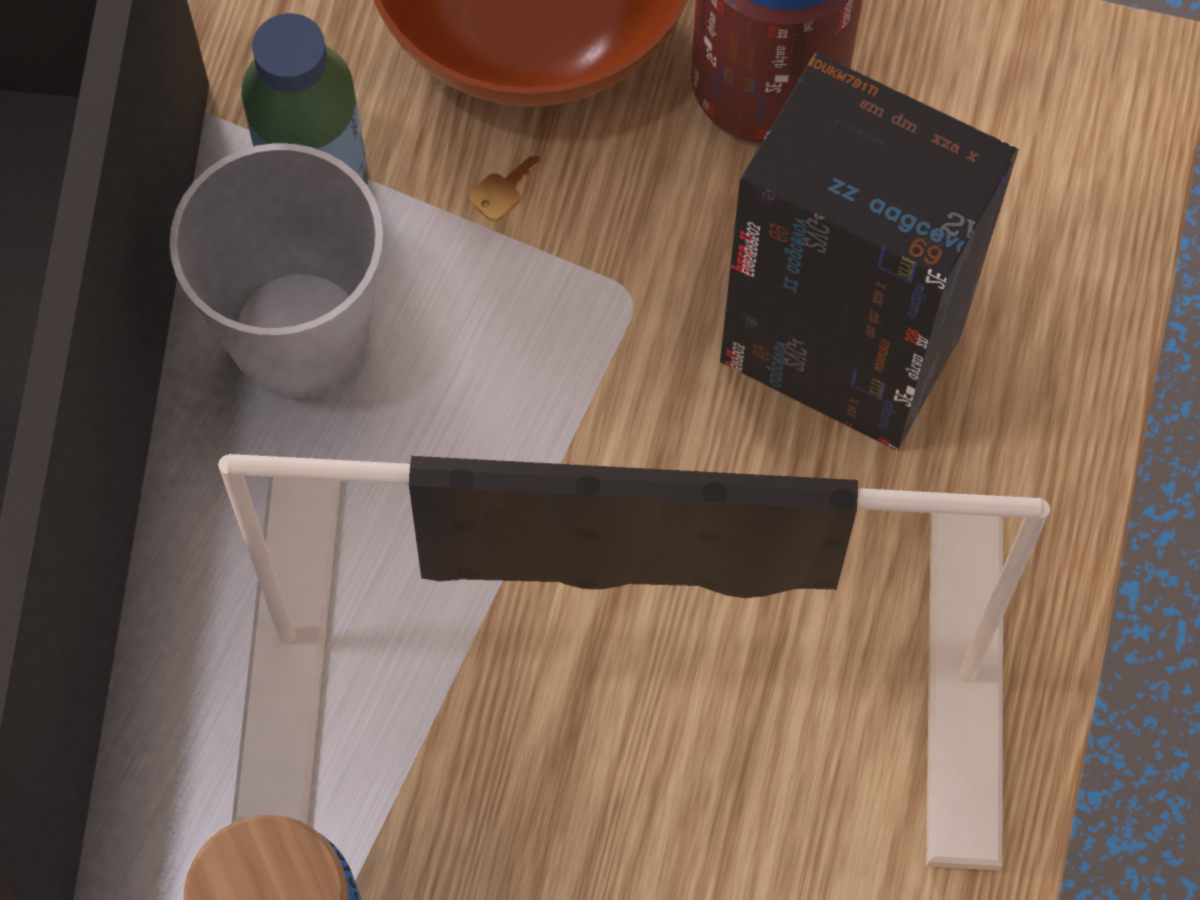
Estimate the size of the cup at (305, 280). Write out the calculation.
Actual size ≈ 10.8 cm
Endpoints: (219, 160), (361, 358)
Size in pixels = √((361 - 219)² + (358 - 160)²) = 244 px
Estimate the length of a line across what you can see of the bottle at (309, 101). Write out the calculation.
Actual size ≈ 4.7 cm
Endpoints: (245, 112), (354, 94)
Size in pixels = √((354 - 245)² + (112 - 94)²) = 110 px
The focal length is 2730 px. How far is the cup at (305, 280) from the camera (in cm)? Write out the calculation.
Depth = focal length · actual size / size in pixels = 2730 · 10.8 / 244 = 120.8 cm
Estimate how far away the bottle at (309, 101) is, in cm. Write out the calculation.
Depth = focal length · actual size / size in pixels = 2730 · 4.7 / 110 = 116.6 cm
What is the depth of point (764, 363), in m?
1.180
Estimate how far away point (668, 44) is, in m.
1.263
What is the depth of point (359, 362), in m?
1.200
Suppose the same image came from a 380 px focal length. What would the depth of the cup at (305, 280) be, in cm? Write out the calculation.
Depth = focal length · actual size / size in pixels = 380 · 10.8 / 244 = 16.8 cm
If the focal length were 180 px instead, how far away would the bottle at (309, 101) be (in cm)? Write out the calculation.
Depth = focal length · actual size / size in pixels = 180 · 4.7 / 110 = 7.7 cm
